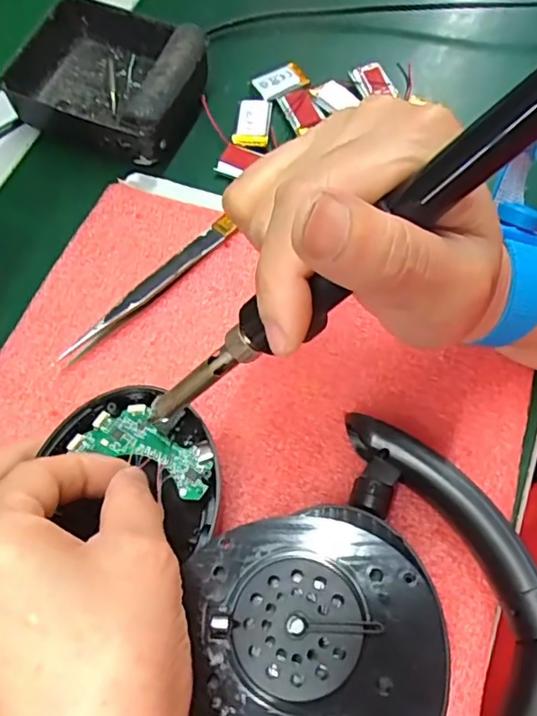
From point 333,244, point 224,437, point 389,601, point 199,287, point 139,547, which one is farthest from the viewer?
point 199,287

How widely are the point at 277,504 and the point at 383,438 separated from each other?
0.168 ft

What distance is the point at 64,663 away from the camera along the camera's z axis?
0.457 feet

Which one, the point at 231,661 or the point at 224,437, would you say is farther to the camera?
the point at 224,437

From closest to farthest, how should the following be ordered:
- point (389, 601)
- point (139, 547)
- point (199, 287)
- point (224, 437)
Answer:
1. point (139, 547)
2. point (389, 601)
3. point (224, 437)
4. point (199, 287)

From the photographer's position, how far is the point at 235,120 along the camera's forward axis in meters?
0.333

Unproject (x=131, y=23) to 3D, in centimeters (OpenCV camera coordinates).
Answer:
(-7.8, -19.1, 34.3)

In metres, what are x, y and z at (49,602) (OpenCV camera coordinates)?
(-0.055, 0.061, 0.148)

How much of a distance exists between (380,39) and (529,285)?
0.248m

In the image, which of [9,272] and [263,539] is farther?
[9,272]

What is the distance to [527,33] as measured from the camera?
0.374 m

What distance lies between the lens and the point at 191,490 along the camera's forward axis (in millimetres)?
228

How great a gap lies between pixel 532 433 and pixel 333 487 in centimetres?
9.1

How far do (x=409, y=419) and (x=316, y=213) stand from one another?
0.485ft

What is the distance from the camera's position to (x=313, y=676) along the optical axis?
7.12 inches

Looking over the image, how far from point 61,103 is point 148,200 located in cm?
9.6

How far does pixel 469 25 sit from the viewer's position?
37.5 centimetres

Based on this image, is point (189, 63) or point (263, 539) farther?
point (189, 63)

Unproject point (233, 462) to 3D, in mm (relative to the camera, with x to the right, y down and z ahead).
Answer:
(-15, 44, 250)

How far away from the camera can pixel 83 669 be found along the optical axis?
0.139 meters

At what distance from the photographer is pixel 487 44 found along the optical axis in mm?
381

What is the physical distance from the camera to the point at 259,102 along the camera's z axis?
0.337 m

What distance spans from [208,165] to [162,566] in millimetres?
228
